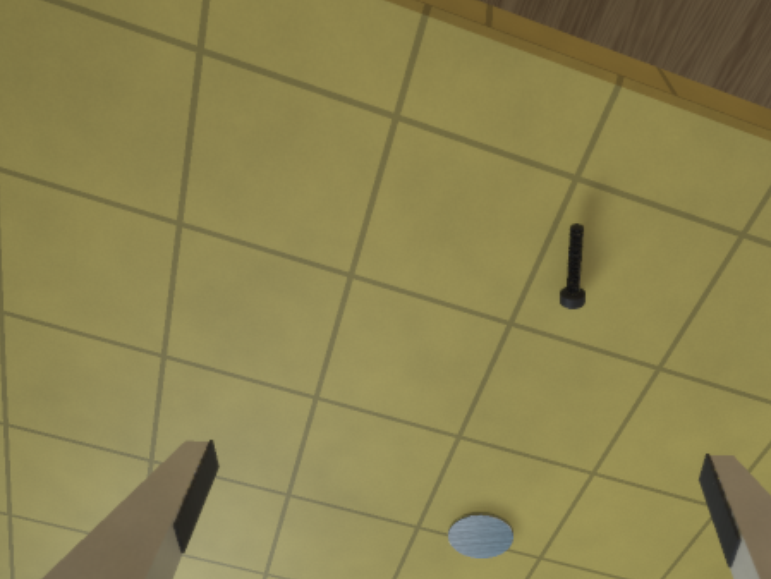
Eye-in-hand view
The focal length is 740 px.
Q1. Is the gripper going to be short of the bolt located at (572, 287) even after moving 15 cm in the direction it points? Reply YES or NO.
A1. NO

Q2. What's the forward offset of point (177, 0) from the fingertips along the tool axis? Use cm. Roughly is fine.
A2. 7 cm

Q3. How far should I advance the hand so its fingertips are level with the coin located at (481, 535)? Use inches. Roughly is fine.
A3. 3 in

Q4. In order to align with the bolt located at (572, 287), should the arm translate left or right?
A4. right

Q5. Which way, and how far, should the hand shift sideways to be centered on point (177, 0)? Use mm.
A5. 69 mm left

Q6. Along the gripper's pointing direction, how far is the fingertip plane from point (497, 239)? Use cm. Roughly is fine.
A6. 7 cm

